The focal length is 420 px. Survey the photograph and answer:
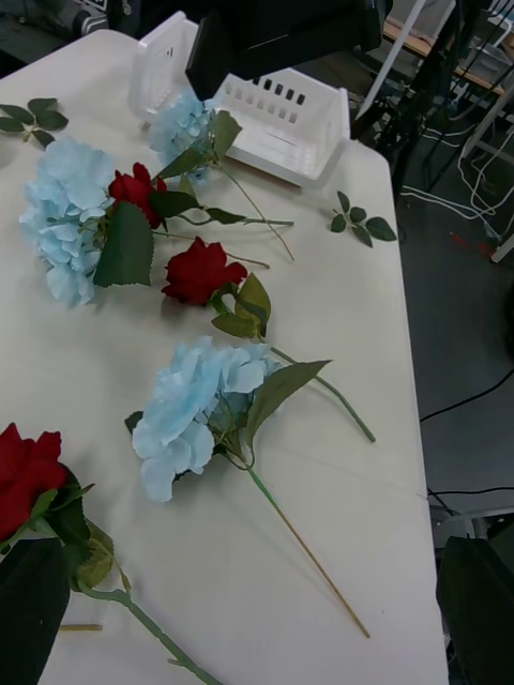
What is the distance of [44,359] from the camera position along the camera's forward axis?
1.296 feet

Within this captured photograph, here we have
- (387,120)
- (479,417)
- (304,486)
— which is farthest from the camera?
(479,417)

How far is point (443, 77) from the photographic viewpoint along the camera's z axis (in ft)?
3.136

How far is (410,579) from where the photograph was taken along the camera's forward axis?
1.270 feet

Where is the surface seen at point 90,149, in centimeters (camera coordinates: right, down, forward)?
(-15.5, -18.4, 39.4)

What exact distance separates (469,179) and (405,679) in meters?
3.679

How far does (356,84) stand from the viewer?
3.206 metres

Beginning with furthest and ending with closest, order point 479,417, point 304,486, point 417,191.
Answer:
point 417,191, point 479,417, point 304,486

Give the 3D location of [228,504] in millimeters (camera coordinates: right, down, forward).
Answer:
(-23, 143, 371)

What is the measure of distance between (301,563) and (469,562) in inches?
11.99

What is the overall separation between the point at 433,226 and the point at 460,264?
0.345 m

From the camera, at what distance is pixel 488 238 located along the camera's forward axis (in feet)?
9.265

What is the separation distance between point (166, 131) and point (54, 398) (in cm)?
41.5

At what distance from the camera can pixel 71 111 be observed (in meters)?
0.669

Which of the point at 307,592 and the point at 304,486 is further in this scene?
the point at 304,486

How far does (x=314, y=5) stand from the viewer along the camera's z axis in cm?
24.6

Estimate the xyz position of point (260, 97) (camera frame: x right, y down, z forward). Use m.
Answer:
(0.013, -0.514, 0.873)

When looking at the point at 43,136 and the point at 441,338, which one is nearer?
the point at 43,136

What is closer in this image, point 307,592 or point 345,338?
point 307,592

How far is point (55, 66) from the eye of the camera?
0.740 meters

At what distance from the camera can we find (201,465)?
12.04 inches

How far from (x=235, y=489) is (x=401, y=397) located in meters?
0.257

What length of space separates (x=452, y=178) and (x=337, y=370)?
3.333 m
